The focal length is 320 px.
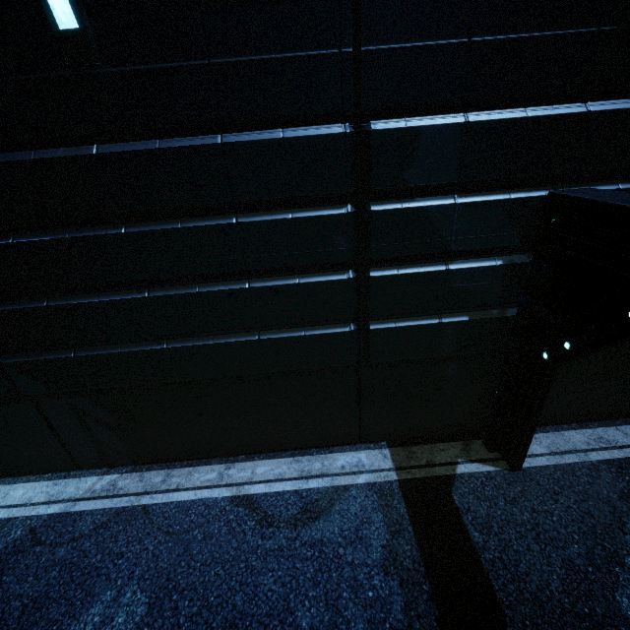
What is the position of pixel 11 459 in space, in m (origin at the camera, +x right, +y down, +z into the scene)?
(-6.21, 2.95, 6.44)

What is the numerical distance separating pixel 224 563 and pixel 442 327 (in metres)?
5.17

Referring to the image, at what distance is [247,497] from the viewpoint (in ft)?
19.5

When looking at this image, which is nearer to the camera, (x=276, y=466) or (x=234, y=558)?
(x=234, y=558)

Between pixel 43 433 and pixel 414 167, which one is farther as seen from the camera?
pixel 43 433

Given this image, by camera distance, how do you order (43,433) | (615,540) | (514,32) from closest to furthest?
1. (514,32)
2. (615,540)
3. (43,433)

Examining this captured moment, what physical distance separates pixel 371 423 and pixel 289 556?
8.83ft

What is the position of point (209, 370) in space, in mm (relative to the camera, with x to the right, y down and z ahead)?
(-1810, 951, 5387)

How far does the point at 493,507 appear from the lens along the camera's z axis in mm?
5453

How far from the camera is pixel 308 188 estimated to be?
409 cm

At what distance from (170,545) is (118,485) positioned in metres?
1.91

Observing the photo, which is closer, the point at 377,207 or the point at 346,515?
the point at 377,207

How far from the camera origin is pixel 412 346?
538 centimetres

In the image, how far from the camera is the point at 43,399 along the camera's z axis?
5.76m

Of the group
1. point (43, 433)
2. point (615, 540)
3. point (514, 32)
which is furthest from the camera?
point (43, 433)

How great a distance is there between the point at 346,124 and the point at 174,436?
631cm

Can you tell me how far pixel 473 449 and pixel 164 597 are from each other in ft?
19.6

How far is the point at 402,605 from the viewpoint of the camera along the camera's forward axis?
4402 mm

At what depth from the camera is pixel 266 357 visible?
5.32 metres

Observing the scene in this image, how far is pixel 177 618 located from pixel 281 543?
1.66 metres

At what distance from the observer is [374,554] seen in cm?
497

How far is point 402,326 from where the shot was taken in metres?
5.17

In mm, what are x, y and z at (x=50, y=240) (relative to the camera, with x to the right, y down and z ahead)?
(-3553, -999, 4234)
